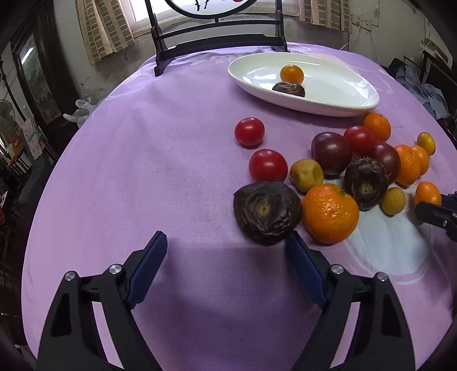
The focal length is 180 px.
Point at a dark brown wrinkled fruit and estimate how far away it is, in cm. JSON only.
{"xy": [267, 209], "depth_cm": 10.8}
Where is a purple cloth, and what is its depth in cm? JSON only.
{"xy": [157, 159], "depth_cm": 17.4}
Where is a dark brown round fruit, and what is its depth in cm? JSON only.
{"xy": [330, 148], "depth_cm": 12.2}
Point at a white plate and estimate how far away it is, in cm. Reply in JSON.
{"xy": [335, 89], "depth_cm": 22.4}
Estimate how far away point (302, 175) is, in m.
0.12
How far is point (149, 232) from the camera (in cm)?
13.1
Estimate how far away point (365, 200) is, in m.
0.11
